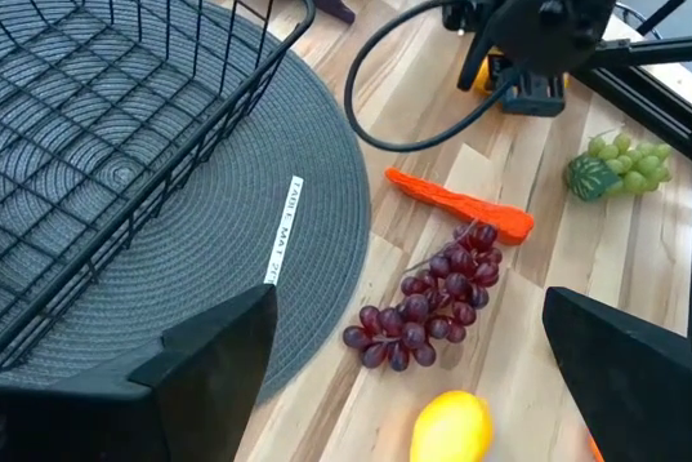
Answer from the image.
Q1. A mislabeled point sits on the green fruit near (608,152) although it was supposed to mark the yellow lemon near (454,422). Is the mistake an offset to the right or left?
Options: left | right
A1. right

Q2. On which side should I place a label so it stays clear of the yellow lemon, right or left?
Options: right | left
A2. left

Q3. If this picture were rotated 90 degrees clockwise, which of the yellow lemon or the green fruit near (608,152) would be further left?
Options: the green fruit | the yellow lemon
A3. the yellow lemon

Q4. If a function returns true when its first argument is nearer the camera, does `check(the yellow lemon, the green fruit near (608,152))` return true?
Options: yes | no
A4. yes

